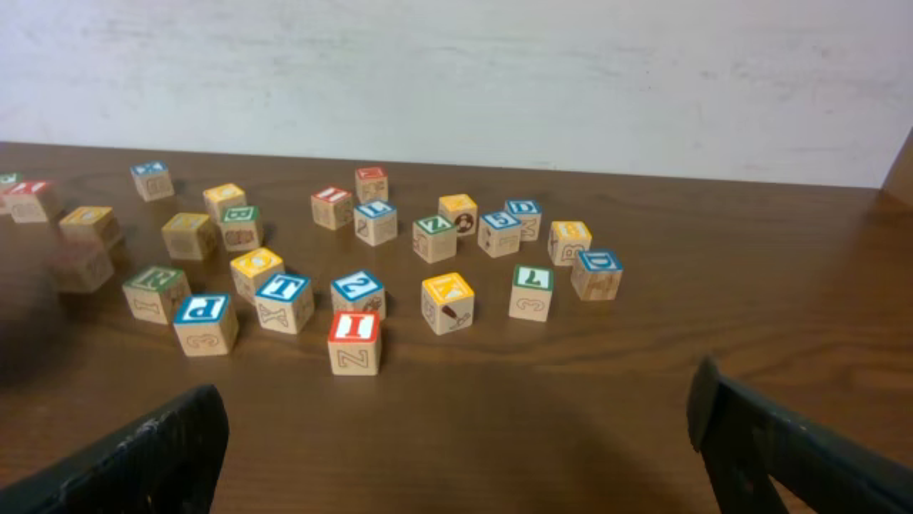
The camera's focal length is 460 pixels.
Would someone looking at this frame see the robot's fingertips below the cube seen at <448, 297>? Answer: Yes.
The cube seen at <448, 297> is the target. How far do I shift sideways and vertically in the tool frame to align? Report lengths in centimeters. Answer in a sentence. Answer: It's 0.4 centimeters to the left and 9.3 centimeters down.
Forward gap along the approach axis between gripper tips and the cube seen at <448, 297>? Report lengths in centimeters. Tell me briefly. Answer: 21.5 centimeters or so.
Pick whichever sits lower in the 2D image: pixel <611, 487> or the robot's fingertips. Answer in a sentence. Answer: In the 2D image, pixel <611, 487> appears lower than the robot's fingertips.
